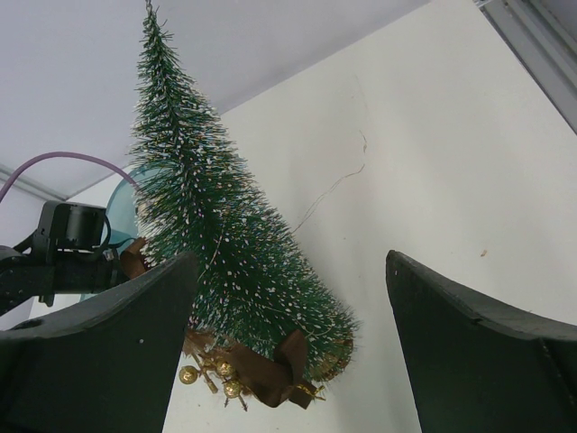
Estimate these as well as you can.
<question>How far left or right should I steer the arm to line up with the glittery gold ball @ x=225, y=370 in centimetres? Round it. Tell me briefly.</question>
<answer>Just about 4 centimetres left.</answer>
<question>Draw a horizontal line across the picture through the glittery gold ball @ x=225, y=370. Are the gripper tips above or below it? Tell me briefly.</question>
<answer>In the picture, the gripper tips are above the glittery gold ball @ x=225, y=370.</answer>
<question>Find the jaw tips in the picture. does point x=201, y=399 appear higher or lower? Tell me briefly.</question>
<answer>Point x=201, y=399 is lower in the picture.</answer>
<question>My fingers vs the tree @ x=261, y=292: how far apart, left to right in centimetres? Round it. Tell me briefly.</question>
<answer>Should be 2 centimetres left.</answer>
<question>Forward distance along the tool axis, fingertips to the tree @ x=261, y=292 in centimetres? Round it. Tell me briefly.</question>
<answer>Roughly 3 centimetres.</answer>
